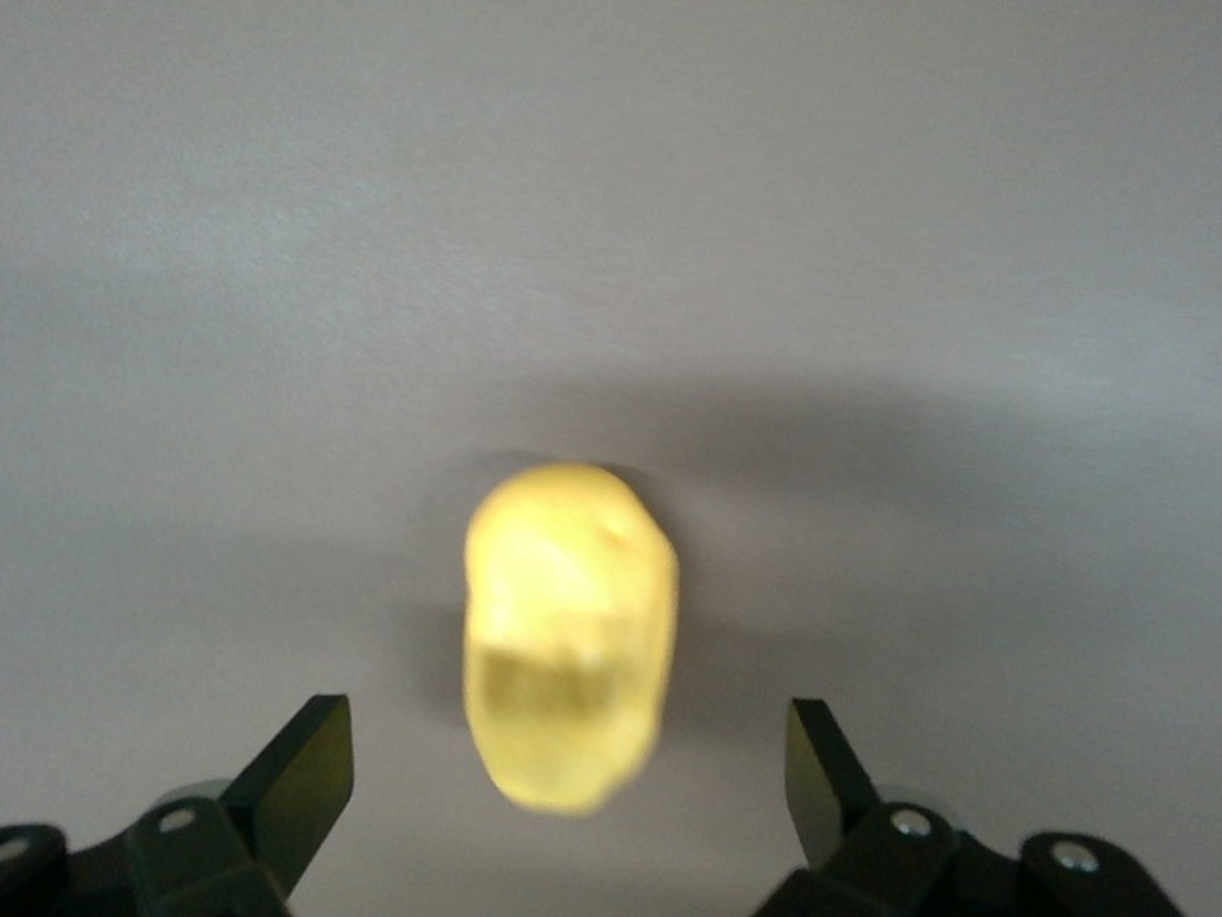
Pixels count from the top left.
distance from camera to the potato (cm)? A rough figure will do. Return JSON.

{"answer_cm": 17}

Would a 2.4cm slot accommodate the potato widthwise? Return JSON.

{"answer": false}

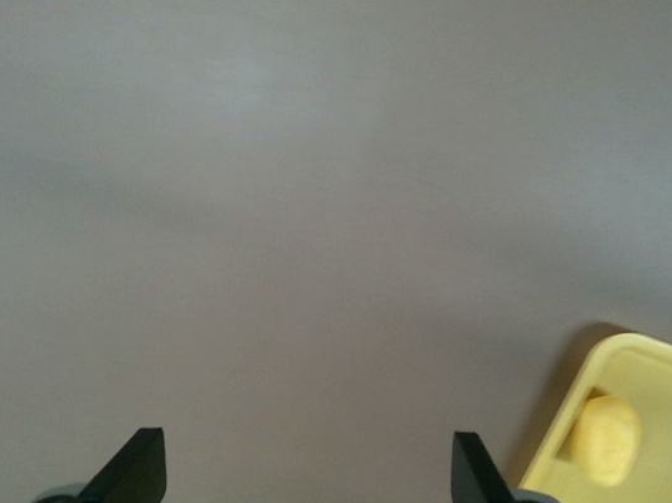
distance from camera to the potato (cm)? A rough figure will do. Return JSON.

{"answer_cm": 48}

